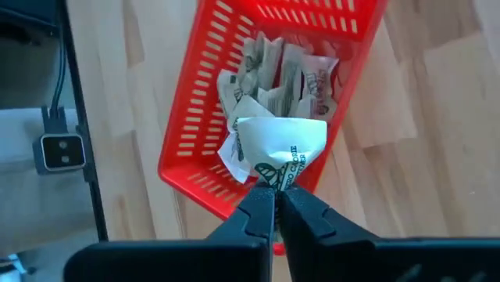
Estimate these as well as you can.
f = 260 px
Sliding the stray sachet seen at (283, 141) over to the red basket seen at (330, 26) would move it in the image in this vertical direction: up.
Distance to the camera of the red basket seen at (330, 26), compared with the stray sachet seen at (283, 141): farther.
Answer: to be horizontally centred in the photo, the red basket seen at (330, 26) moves left.
